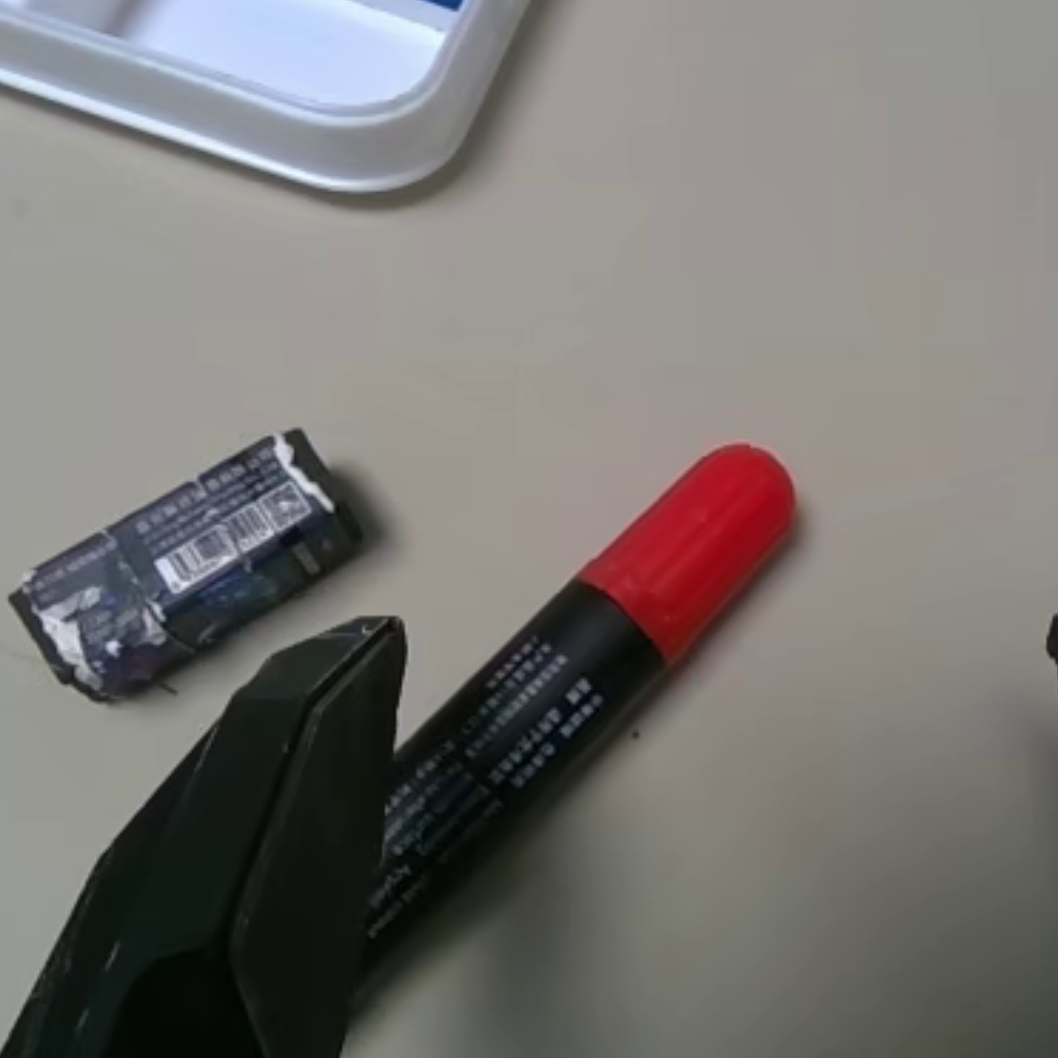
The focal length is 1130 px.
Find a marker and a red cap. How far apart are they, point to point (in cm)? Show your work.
Marker: pixel (554, 694), depth ~ 14.3 cm
Red cap: pixel (700, 543), depth ~ 15.2 cm
Difference across the image ~ 2.7 cm
Depth difference = 15.2 - 14.3 = 0.9 cm
Total distance = sqrt(difference across the image**2 + depth difference**2) = sqrt(2.7**2 + 0.9**2) = 2.8 cm
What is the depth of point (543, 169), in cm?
17.7
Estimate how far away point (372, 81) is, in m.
0.18
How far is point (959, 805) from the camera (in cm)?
15.3
